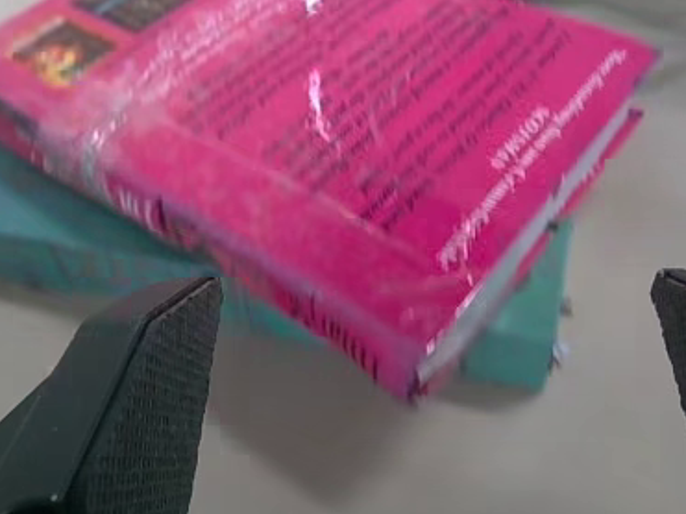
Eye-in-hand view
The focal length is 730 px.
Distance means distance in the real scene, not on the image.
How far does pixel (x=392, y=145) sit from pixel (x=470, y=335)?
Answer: 6.6 cm
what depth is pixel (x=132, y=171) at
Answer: 22.5 cm
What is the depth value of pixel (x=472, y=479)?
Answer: 21.9 cm
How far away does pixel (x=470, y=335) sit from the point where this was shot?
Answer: 20.5 cm
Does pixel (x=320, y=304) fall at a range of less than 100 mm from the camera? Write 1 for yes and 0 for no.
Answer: 0
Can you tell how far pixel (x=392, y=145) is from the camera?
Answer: 22.9 cm
